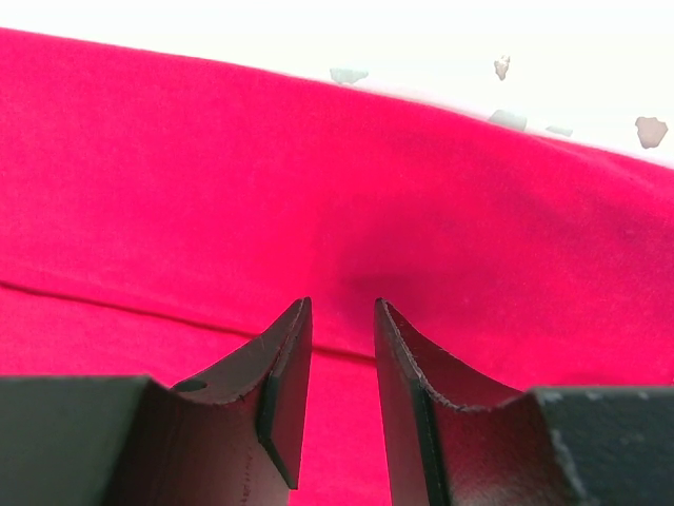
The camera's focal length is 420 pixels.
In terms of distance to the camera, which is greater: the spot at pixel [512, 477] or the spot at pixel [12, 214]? spot at pixel [12, 214]
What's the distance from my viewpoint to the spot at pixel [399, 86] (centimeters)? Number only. 14.1
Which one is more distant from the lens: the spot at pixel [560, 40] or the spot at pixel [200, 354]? spot at pixel [200, 354]
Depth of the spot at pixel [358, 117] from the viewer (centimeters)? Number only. 14.1
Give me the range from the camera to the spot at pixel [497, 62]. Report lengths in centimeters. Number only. 13.2
